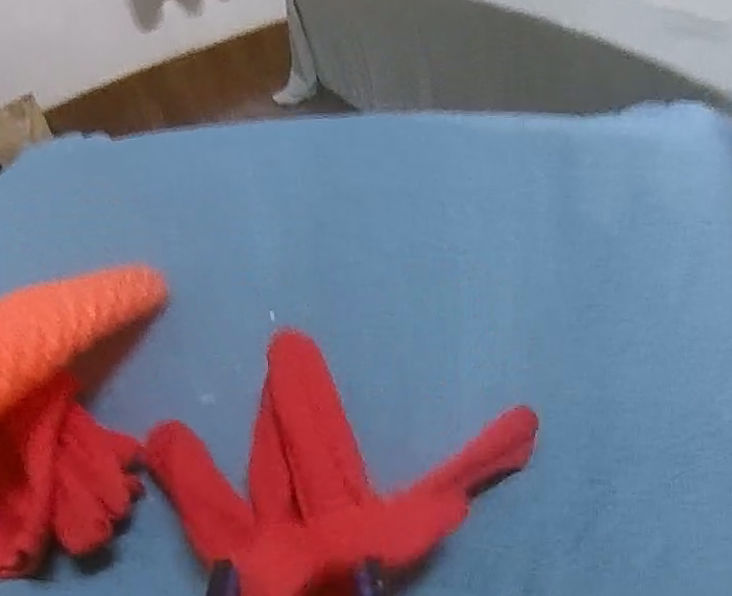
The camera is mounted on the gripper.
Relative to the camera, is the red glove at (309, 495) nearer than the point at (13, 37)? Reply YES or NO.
YES
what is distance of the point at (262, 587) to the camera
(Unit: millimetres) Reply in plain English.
The distance from the camera to the point at (262, 587) is 129 mm.
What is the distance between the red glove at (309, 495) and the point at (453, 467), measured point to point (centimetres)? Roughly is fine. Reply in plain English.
The segment joining the red glove at (309, 495) and the point at (453, 467) has a length of 4 cm.
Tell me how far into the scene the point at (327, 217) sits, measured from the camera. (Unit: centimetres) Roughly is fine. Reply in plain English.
The distance from the camera to the point at (327, 217) is 31 cm.
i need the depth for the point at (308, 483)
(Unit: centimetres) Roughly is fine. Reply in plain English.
The point at (308, 483) sits 17 cm from the camera.
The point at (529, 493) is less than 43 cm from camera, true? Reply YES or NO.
YES
